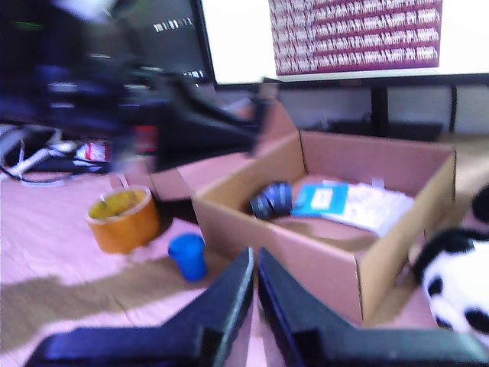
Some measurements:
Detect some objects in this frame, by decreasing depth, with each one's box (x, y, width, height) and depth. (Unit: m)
- computer monitor: [89, 0, 123, 83]; 0.631 m
- blue and white packet: [290, 183, 58, 33]; 0.449 m
- computer monitor: [201, 0, 288, 135]; 0.449 m
- orange tape roll: [86, 186, 74, 68]; 0.420 m
- blue plastic cup: [168, 233, 39, 48]; 0.346 m
- cardboard box: [193, 123, 262, 201]; 0.254 m
- panda plush toy: [413, 187, 76, 161]; 0.251 m

